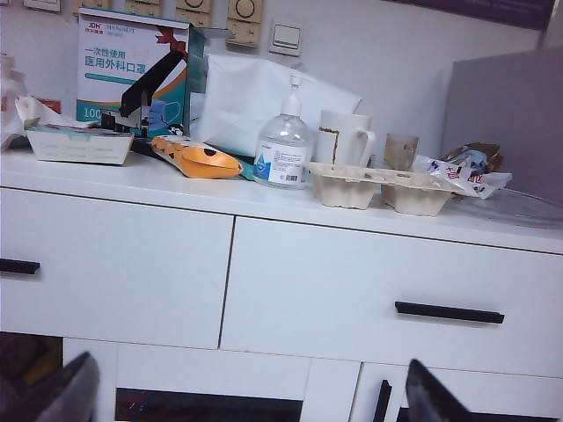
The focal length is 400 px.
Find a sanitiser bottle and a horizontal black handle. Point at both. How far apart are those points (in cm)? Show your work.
Sanitiser bottle: at (284, 149), depth ≈ 56.6 cm
Horizontal black handle: at (403, 307), depth ≈ 52.4 cm
Offset in the image plane ≈ 26.4 cm
Depth offset = 56.6 - 52.4 = 4.2 cm
Total distance = sqrt(offset in the image plane^2 + depth offset^2) = sqrt(26.4^2 + 4.2^2) = 26.7 cm
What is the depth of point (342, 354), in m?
0.55
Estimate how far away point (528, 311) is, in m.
0.55
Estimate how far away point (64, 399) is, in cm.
7.7
